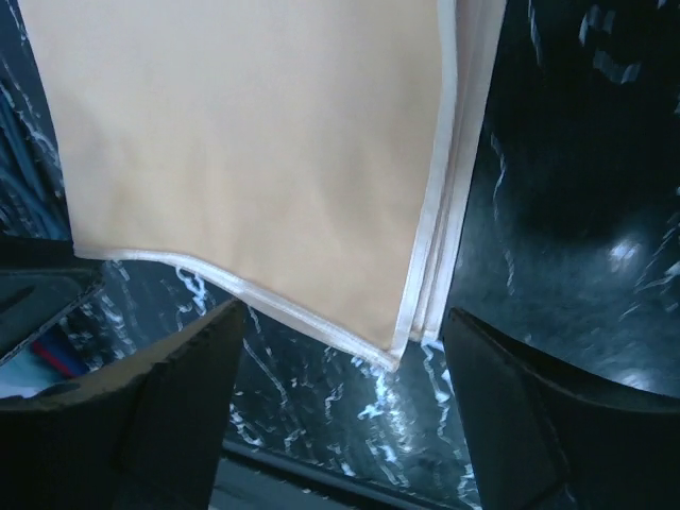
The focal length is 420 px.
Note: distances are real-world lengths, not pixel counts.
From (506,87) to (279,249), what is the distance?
14.2 cm

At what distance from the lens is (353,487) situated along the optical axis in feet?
1.086

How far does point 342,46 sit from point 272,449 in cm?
33.7

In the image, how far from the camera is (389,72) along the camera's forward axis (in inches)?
6.27

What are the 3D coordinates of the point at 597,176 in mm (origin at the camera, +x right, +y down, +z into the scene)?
(87, -28, 141)

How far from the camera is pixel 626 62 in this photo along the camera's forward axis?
0.404 feet

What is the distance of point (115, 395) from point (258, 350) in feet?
0.772

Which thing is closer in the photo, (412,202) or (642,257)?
(642,257)

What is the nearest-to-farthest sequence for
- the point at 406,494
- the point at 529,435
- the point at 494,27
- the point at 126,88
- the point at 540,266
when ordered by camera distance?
the point at 529,435 < the point at 494,27 < the point at 540,266 < the point at 126,88 < the point at 406,494

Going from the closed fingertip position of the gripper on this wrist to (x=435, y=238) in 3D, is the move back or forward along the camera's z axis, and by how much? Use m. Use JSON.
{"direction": "forward", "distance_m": 0.034}

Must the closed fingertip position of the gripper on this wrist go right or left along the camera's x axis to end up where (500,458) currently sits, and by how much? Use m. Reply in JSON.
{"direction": "right", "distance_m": 0.039}

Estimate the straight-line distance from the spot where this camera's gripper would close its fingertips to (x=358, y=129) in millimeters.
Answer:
80

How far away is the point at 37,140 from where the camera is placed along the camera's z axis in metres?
0.319

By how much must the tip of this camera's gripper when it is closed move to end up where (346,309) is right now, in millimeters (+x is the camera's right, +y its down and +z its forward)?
(3, 9, 83)

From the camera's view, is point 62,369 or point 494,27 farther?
point 62,369

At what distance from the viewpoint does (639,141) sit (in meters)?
0.131

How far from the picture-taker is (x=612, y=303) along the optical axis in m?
0.159

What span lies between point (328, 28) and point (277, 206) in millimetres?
91

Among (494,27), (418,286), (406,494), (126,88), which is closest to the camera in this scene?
(494,27)

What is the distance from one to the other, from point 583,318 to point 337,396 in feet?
0.549

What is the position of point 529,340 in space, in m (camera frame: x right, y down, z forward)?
(0.083, 0.036, 0.186)

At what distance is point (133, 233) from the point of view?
0.993 ft

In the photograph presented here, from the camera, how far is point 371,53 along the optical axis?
0.522 feet

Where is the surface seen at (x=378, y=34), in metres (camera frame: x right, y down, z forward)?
(0.013, -0.084, 0.154)

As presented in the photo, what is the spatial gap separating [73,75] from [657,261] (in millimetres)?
322

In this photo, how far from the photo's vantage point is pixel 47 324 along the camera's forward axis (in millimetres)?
250
